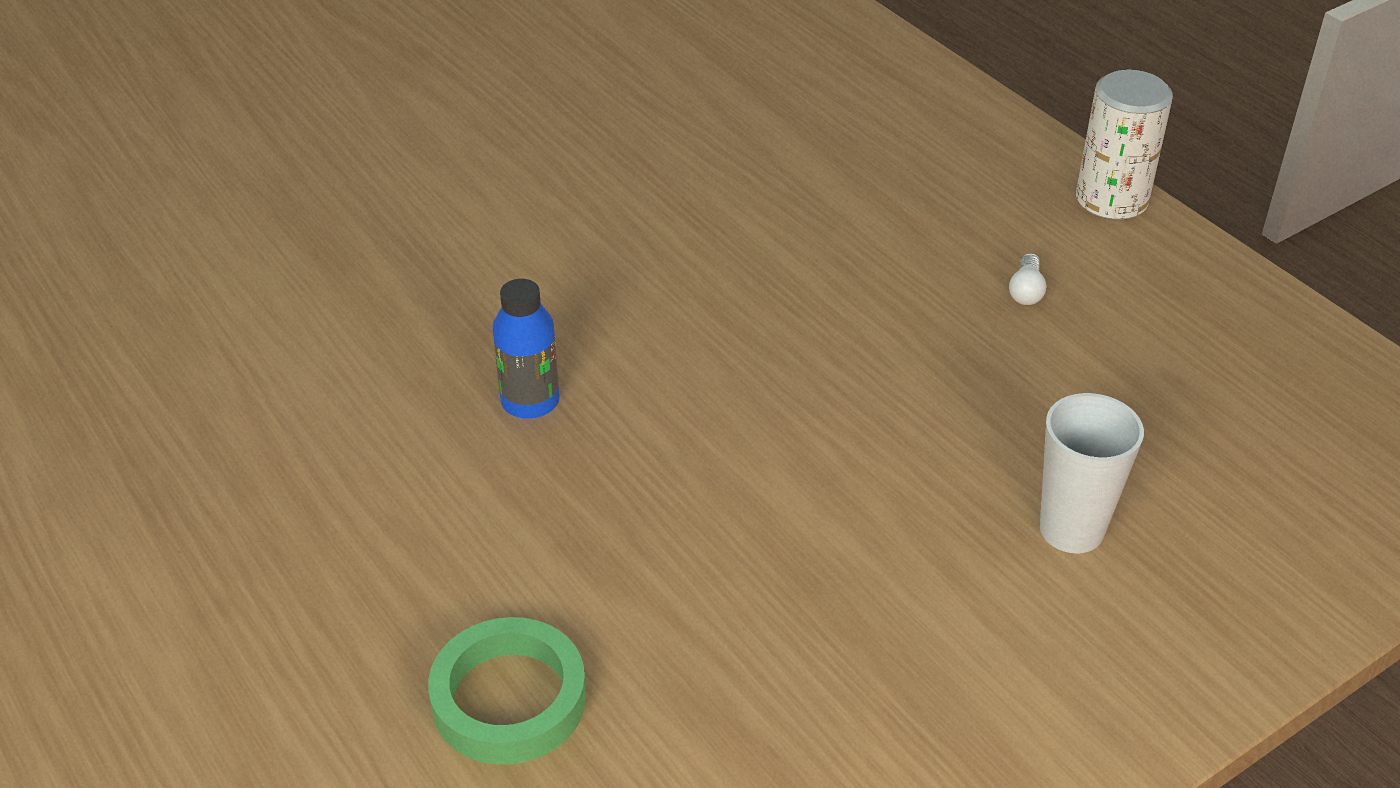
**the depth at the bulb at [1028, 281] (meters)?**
1.42 m

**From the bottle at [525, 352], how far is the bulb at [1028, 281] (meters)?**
0.43 m

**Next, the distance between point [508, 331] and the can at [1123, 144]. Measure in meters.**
0.57 m

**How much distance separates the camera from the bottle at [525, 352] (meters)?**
1.29 m

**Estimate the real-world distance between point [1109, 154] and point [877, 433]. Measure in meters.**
0.36 m

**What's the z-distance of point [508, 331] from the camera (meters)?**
1.28 m

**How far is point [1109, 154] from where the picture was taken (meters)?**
1.48 m

